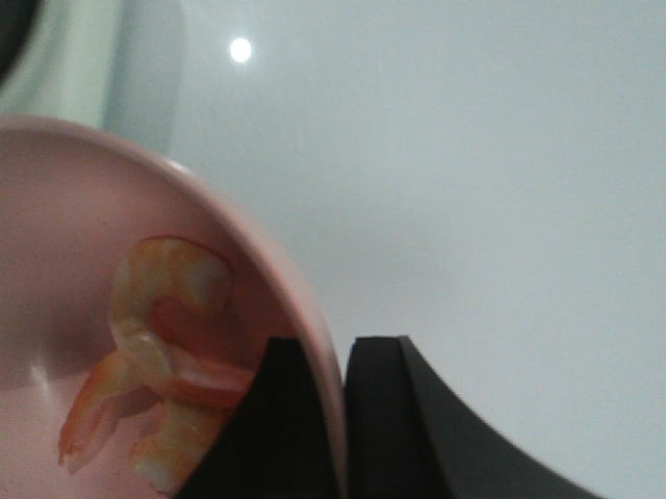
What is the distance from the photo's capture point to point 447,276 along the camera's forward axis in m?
0.26

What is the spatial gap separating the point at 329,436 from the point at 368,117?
0.21m

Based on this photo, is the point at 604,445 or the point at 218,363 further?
the point at 604,445

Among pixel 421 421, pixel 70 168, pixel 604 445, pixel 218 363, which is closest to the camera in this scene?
pixel 421 421

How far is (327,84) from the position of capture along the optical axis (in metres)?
0.27

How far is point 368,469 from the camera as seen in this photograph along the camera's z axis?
0.07 m

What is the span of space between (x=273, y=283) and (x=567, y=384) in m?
0.15

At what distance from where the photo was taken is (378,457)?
0.247 feet

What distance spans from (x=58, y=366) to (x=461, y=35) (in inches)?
9.45

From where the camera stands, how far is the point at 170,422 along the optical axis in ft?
0.50

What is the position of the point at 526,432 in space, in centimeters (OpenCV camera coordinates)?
(9.3, 9.2, 24.4)

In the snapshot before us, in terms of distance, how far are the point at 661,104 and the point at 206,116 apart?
236mm

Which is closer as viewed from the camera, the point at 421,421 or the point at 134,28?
the point at 421,421

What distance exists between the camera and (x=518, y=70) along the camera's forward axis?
27.0 centimetres

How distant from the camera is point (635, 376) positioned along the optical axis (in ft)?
0.81

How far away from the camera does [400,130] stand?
10.52 inches

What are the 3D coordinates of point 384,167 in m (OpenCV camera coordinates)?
(0.028, -0.036, 0.265)

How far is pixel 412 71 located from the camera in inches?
10.67

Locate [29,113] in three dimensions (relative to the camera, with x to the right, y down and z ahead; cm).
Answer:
(-12.0, -4.9, 20.7)

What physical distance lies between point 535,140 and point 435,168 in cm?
5.3

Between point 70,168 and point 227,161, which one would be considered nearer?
point 70,168

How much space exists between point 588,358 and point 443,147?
0.12m

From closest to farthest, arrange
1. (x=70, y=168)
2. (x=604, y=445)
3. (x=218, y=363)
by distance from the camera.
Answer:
(x=70, y=168)
(x=218, y=363)
(x=604, y=445)
